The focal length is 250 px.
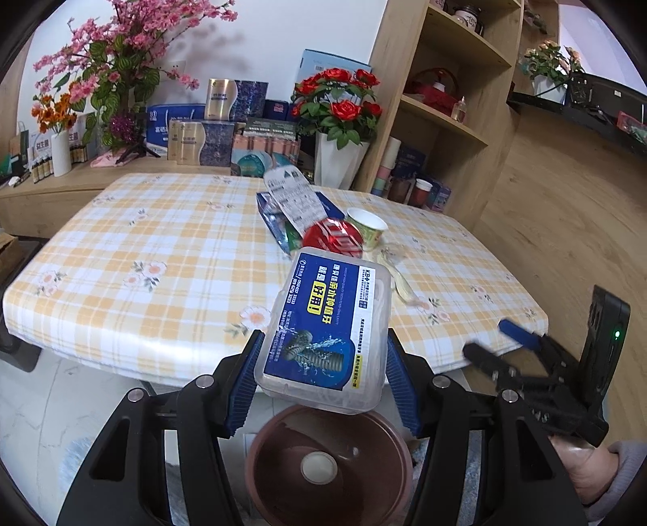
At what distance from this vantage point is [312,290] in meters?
0.11

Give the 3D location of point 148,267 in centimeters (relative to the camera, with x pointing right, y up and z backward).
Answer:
(-25.2, 0.3, -29.9)

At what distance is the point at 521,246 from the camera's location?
26.63 inches

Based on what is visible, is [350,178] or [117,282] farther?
[350,178]

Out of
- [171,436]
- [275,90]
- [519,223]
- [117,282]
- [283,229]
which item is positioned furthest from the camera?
[275,90]

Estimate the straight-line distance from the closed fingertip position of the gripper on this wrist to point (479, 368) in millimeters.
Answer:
131

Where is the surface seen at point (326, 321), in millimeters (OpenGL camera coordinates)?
(2, -22, -102)

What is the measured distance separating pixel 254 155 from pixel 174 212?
1.064 feet

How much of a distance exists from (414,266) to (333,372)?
0.43 m

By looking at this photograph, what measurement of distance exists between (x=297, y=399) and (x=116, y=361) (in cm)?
25.7

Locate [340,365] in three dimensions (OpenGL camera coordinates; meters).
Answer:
(0.007, -0.038, -0.092)

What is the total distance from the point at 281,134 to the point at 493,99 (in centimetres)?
82.5

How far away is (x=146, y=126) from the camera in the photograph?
69.7cm

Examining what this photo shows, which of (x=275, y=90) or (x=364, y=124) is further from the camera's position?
(x=275, y=90)

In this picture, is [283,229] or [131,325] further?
[283,229]

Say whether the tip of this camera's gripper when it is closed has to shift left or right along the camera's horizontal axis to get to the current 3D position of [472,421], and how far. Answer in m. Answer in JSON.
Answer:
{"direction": "right", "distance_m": 0.047}

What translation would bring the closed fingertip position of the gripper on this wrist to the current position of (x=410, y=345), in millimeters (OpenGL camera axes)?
(120, -68, -180)

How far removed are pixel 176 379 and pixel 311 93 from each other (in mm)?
718

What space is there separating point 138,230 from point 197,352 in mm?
284

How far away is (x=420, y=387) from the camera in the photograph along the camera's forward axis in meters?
0.07

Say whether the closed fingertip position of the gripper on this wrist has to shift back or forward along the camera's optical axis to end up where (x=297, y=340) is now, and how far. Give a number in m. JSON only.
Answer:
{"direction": "back", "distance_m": 0.034}

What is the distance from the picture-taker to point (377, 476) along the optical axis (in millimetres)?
352

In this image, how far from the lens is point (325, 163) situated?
2.390 feet

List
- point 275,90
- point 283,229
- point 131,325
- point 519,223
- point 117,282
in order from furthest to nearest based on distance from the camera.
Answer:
point 275,90 → point 519,223 → point 283,229 → point 117,282 → point 131,325

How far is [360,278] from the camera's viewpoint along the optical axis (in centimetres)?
11.8

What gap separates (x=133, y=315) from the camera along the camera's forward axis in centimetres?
23.1

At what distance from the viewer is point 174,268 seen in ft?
1.02
